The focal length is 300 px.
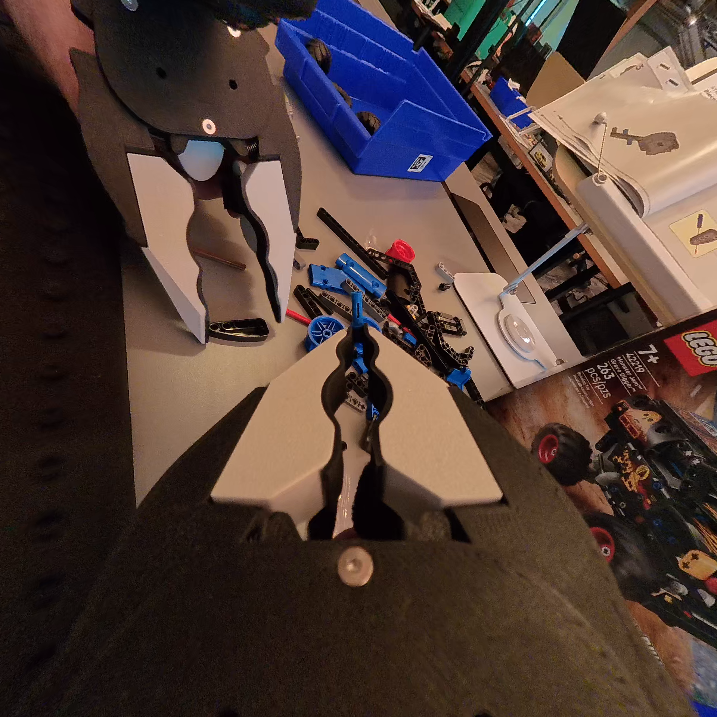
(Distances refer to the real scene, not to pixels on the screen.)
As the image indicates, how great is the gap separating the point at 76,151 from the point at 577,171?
45.2 cm

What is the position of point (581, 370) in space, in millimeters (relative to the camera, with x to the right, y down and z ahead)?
(192, 10, 258)

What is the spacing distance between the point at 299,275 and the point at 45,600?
240mm

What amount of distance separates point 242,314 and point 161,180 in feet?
0.32

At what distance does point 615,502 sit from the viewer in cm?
25.1

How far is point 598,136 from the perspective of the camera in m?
0.33

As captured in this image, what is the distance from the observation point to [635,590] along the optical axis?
24.8 cm

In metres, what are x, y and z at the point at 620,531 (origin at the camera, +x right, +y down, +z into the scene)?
(0.218, 0.144, 0.250)

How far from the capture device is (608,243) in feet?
1.04

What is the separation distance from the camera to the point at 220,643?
41mm

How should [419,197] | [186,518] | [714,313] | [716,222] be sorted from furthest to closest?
1. [419,197]
2. [716,222]
3. [714,313]
4. [186,518]

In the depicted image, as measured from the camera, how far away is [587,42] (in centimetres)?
143.4

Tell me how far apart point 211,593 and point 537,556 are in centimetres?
5.5

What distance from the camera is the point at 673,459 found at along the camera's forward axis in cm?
22.1

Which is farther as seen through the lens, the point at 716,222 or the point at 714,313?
the point at 716,222

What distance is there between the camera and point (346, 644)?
0.04 m

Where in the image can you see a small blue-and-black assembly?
[360,349]

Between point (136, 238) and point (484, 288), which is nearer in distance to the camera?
point (136, 238)
